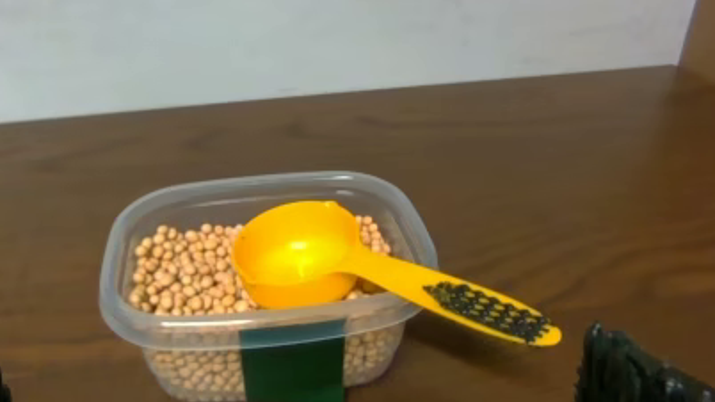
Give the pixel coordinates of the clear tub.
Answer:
(200, 331)

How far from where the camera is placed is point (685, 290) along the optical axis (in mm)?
374

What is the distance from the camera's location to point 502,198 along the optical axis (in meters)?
0.46

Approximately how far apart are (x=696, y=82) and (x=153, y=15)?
571 millimetres

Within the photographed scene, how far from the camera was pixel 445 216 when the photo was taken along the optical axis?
435mm

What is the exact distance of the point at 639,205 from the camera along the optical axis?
17.89 inches

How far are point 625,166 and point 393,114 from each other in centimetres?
20.6

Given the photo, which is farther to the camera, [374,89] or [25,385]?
[374,89]

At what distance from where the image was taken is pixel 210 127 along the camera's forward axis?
55.5cm

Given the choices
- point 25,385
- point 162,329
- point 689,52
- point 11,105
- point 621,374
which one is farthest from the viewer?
point 689,52

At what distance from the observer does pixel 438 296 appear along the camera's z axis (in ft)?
0.80

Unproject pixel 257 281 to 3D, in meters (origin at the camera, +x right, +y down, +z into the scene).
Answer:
(-0.047, 0.037, 0.264)

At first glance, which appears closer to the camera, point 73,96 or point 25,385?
point 25,385

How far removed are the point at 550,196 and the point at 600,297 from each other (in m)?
0.12

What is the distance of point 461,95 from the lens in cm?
62.8

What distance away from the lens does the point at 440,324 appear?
340 mm

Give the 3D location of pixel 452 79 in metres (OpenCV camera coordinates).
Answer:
(0.102, -0.135, 0.655)

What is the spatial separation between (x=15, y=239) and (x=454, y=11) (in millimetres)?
471
